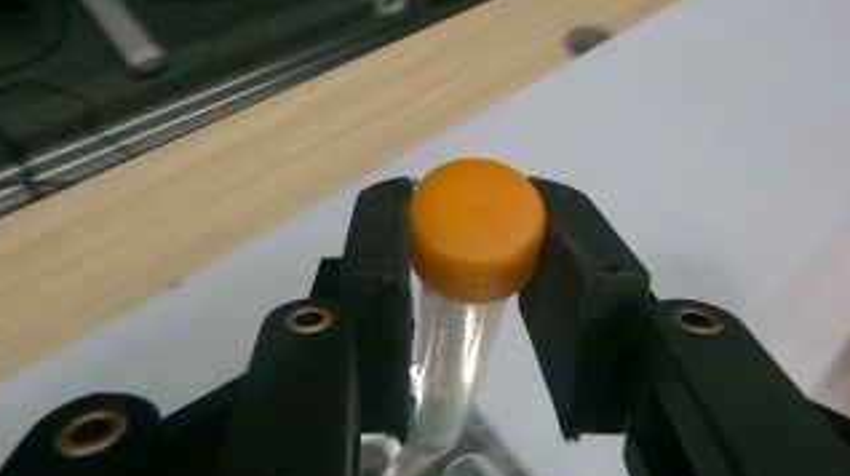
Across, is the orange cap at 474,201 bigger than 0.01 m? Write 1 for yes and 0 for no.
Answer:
1
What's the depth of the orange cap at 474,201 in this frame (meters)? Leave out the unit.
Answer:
0.092
